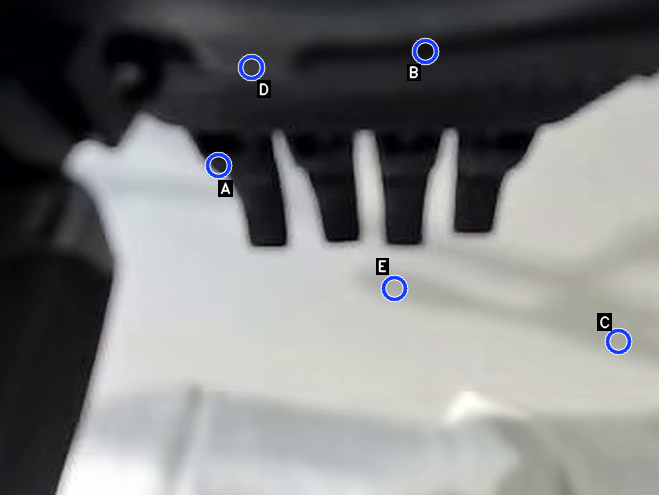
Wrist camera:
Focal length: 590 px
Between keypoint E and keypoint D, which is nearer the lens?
Keypoint D
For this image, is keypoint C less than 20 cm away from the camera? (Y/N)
N
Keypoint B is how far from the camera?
6.4 cm
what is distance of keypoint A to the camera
10.7 cm
